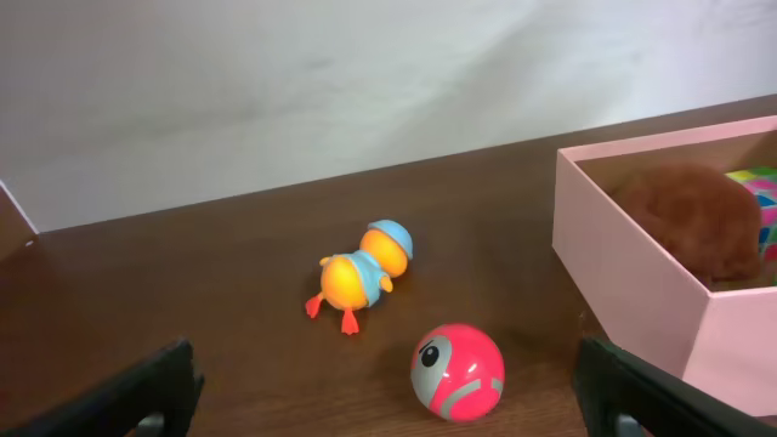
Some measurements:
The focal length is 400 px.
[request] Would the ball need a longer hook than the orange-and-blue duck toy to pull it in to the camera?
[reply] no
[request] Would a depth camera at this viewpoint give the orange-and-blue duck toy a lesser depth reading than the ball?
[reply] no
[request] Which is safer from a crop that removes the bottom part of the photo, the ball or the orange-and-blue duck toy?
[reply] the orange-and-blue duck toy
